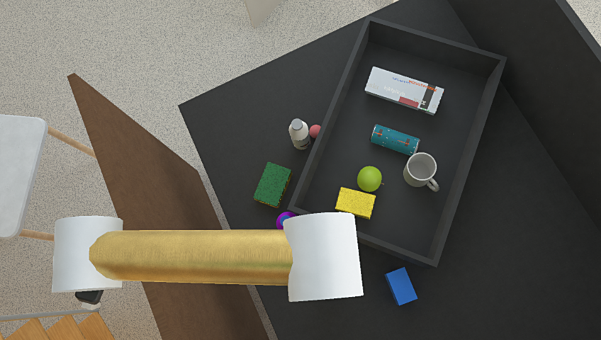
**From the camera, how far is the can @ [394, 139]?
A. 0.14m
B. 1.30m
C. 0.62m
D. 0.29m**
B. 1.30m

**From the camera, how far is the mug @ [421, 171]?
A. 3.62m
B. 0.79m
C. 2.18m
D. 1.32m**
D. 1.32m

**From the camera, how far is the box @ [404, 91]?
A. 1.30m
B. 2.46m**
A. 1.30m

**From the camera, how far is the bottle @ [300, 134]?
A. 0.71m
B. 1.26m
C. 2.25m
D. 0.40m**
B. 1.26m

